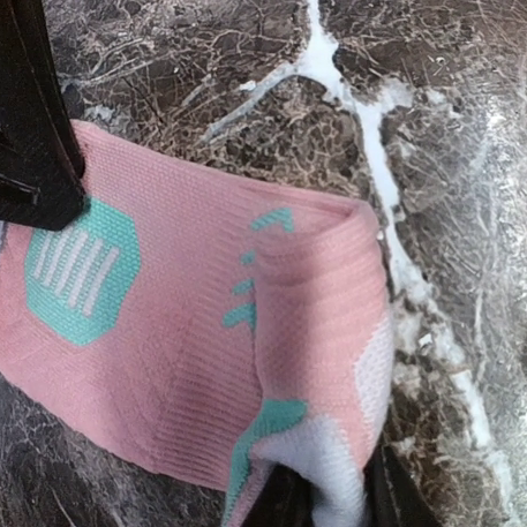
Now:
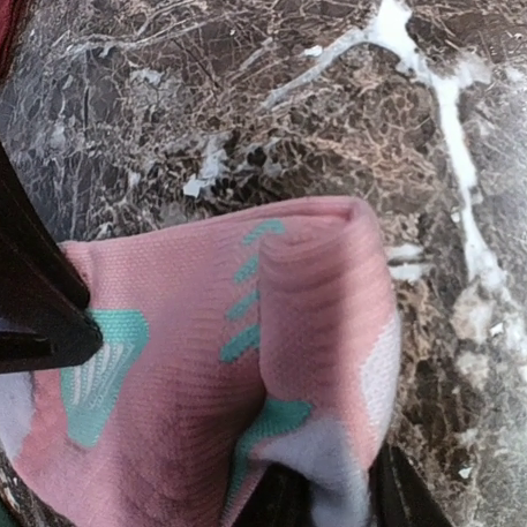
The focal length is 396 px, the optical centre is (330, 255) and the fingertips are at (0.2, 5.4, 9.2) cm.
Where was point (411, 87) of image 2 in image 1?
[336, 115]
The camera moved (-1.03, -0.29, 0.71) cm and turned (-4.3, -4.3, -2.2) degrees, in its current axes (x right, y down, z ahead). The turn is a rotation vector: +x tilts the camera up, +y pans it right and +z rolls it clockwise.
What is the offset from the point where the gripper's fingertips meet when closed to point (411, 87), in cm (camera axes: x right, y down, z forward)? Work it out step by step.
Match in image 1: (336, 115)
Lens distortion: too large to triangulate
Depth ≈ 10.0 cm
Right of the camera ≈ 2.2 cm
Down from the camera ≈ -4.6 cm
From the fingertips = (right, down, depth) - fingertips = (2.2, -4.6, 10.0) - (0.2, 5.4, 9.2) = (2.0, -10.0, 0.8) cm
Between the fingers? no
